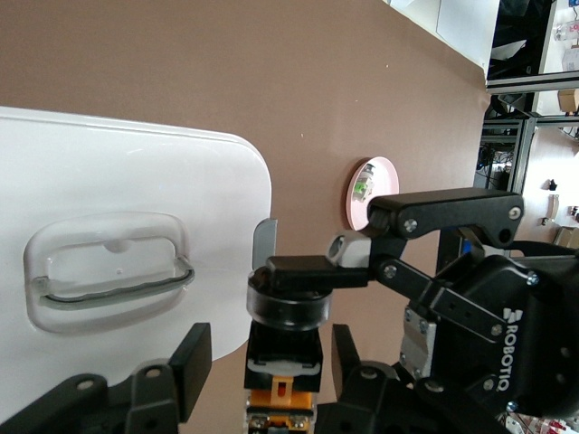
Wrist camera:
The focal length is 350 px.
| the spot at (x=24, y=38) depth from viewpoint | 13.1 inches. |
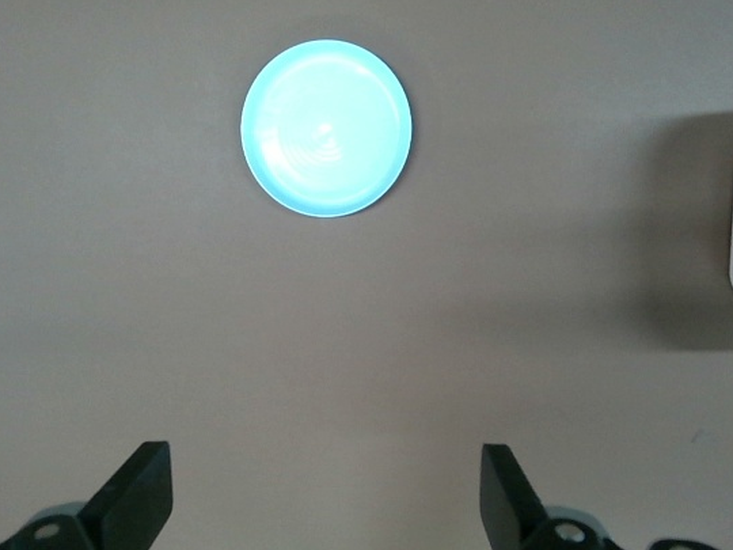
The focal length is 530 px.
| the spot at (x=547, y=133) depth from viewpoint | 22.2 inches. |
